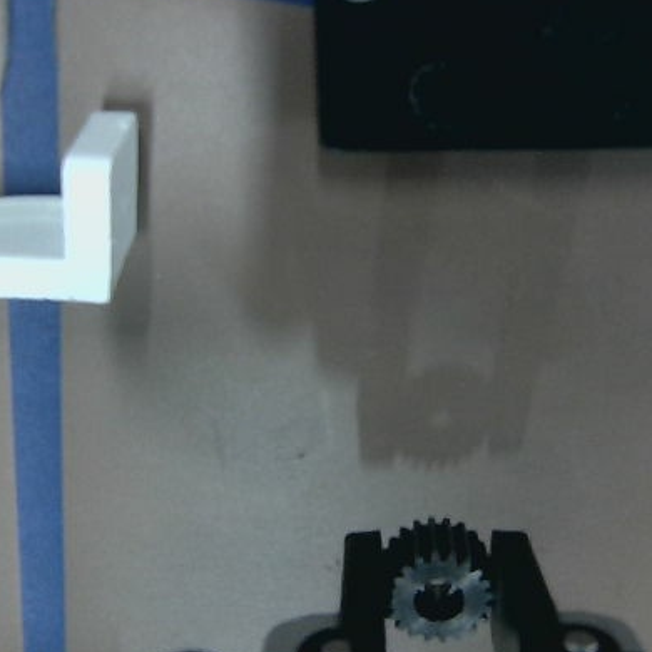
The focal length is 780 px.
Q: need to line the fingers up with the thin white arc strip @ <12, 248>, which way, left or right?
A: The answer is left.
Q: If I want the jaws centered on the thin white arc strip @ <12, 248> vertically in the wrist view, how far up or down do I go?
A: A correction of 7.0cm up.
